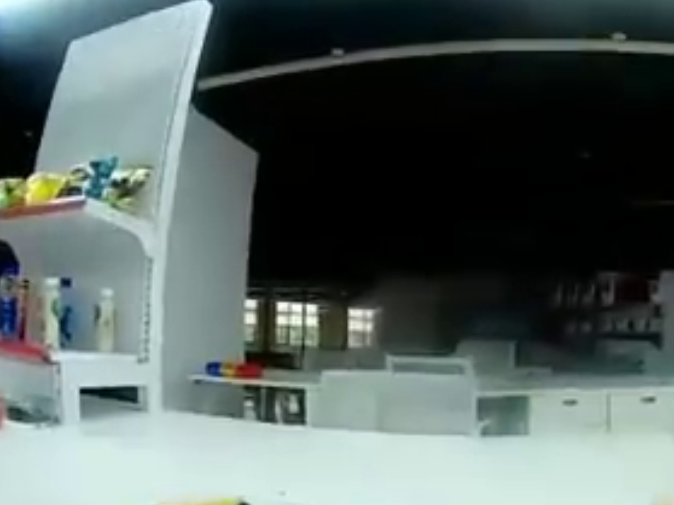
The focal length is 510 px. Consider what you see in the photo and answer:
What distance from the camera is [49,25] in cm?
282.3

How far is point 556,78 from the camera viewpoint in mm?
3133

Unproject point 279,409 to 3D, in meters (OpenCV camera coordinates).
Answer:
(-0.418, 1.042, 3.318)

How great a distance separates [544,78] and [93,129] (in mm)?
2851

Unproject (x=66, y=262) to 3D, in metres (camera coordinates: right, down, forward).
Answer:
(-0.880, 0.023, 1.476)

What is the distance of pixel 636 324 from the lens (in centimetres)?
392.9

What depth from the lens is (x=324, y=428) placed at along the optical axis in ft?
4.204

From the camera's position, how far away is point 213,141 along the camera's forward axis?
3.816m

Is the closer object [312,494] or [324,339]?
[312,494]

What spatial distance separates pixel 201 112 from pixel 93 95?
2495 mm

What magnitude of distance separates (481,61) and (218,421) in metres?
2.814

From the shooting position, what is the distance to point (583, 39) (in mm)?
2490

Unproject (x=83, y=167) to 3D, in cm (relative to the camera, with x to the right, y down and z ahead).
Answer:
(-70.2, -22.7, 125.7)

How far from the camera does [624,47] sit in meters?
2.372

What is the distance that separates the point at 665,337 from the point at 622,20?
2904mm

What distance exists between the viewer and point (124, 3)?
2697 millimetres

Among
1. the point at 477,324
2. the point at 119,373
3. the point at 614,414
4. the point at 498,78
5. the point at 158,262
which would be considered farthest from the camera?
the point at 477,324

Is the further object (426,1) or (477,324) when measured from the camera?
(477,324)

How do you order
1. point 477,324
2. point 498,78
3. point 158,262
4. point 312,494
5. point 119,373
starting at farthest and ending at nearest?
point 477,324, point 498,78, point 158,262, point 119,373, point 312,494

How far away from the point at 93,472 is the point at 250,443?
41.6 centimetres

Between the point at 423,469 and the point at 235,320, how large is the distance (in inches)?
128.75

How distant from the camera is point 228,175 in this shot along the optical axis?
4.001 metres

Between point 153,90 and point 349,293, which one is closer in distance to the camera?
point 153,90
